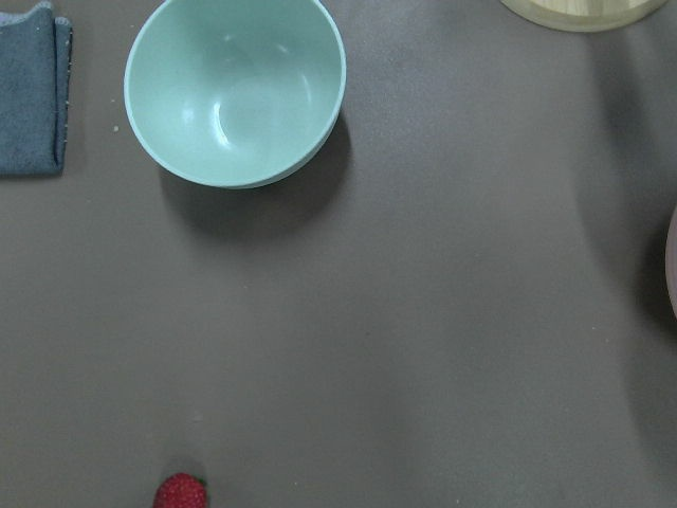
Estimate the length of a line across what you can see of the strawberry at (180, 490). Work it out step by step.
True span ~ 2.9 cm
Edges: (157, 490), (205, 490)
Apparent span = 205 - 157 = 48 px
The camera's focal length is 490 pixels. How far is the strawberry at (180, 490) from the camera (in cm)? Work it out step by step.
Distance = focal length * true span / apparent span = 490 * 2.9 / 48 = 29.6 cm
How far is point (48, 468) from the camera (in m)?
0.33
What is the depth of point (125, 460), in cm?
32.3
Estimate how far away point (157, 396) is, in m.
0.33
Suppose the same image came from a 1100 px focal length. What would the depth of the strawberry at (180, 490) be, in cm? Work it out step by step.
Distance = focal length * true span / apparent span = 1100 * 2.9 / 48 = 66.5 cm
